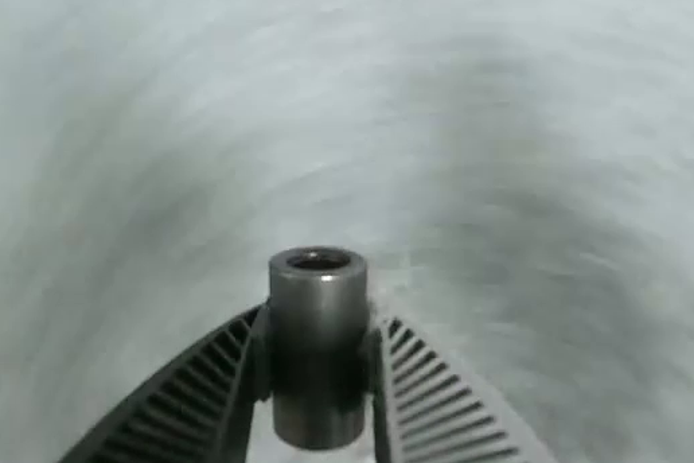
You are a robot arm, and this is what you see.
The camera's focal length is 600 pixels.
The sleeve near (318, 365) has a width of 2 cm.
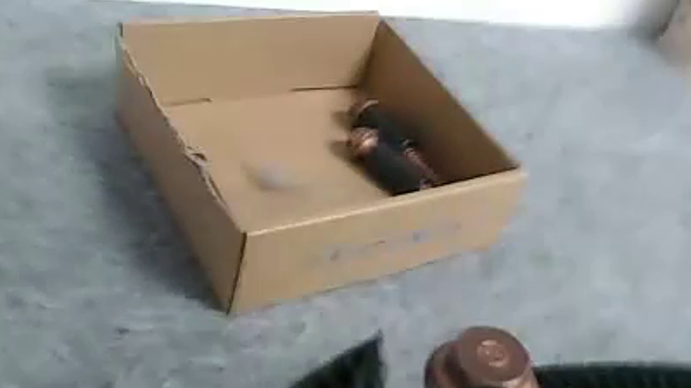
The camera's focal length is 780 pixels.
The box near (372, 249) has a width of 16 cm.
